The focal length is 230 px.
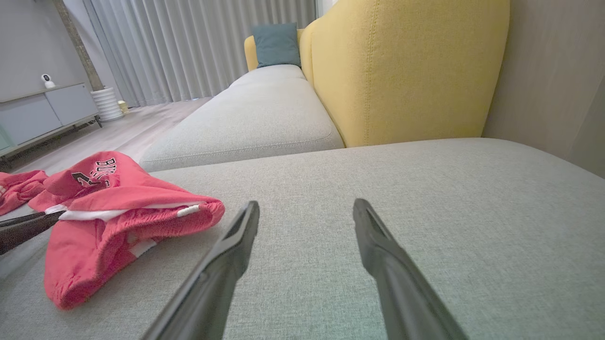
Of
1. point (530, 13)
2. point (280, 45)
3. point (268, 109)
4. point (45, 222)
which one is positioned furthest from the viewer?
point (280, 45)

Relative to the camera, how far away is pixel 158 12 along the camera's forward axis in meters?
2.930

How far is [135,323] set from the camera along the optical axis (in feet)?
0.549

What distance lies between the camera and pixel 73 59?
260.9 centimetres

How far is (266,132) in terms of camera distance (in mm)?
603

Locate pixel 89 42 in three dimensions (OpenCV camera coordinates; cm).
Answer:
(-272.1, -187.1, 282.1)

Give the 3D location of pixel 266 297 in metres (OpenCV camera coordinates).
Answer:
(-0.027, 0.082, 0.174)

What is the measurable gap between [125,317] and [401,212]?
255 millimetres

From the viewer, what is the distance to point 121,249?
20.5 centimetres

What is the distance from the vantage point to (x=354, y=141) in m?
0.584

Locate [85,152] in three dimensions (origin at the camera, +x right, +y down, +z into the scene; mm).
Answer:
(-1771, -295, 1838)

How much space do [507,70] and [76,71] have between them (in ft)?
12.985

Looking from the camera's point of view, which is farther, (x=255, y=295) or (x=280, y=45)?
(x=280, y=45)

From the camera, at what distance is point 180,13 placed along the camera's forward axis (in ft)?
9.692

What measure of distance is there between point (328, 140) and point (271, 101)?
1.146ft

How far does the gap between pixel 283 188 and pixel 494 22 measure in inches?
19.91

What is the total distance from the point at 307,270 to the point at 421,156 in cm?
26.2

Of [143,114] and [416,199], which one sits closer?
[416,199]

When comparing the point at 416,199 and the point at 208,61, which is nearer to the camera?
the point at 416,199

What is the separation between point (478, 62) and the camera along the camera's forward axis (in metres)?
0.447

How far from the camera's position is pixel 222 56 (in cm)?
323.9

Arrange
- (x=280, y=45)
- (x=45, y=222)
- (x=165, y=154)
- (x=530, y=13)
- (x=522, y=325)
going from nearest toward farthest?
1. (x=522, y=325)
2. (x=45, y=222)
3. (x=530, y=13)
4. (x=165, y=154)
5. (x=280, y=45)

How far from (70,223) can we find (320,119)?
22.92 inches
